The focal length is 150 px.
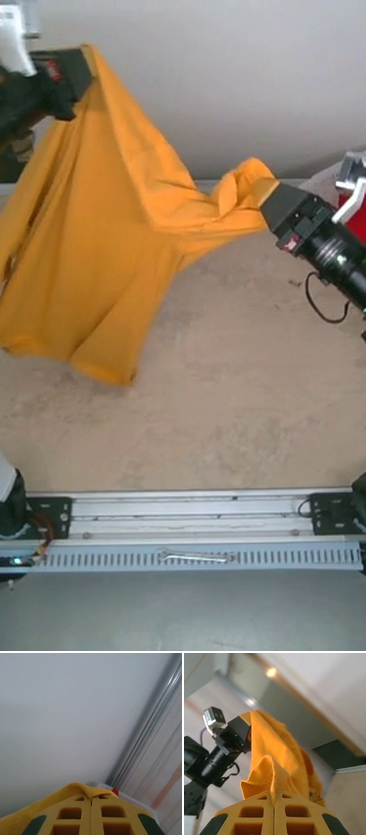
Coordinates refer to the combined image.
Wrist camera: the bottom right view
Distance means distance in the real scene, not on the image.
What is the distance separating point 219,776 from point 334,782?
0.733 meters

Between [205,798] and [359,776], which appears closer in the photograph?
[205,798]

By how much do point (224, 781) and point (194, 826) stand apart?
0.356 ft

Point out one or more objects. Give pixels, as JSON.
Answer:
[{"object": "fabric", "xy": [275, 763]}]

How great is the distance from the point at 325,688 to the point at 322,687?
0.017 metres

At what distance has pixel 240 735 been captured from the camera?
318mm

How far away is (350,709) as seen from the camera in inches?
25.89

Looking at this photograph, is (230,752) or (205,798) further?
(205,798)

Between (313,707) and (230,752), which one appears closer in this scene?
(230,752)

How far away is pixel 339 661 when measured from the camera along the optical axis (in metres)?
0.537

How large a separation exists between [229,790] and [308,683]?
2.089ft

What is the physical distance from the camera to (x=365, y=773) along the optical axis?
0.734 meters

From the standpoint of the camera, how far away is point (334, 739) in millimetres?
2885

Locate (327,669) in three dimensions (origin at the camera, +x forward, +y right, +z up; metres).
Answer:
(0.583, 0.205, 0.295)

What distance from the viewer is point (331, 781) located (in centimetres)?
93.6

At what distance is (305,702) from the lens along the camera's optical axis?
769mm

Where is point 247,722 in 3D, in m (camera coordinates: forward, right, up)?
(0.312, -0.058, 0.045)

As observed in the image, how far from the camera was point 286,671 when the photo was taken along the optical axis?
69.5 centimetres
